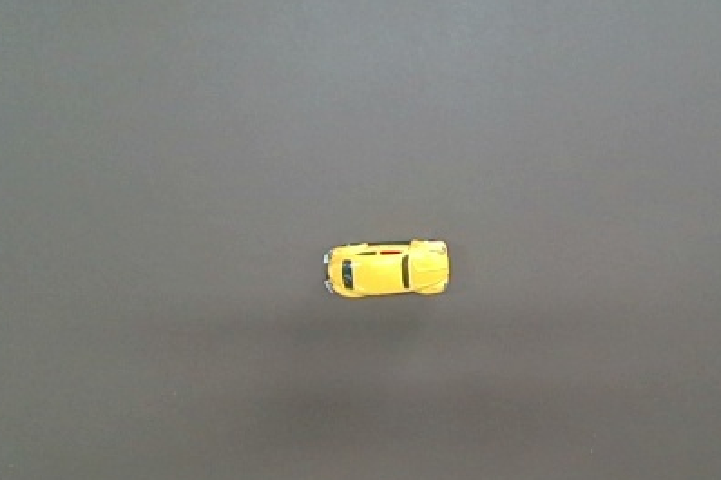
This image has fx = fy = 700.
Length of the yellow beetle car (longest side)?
10.5cm
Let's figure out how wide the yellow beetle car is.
4.4cm
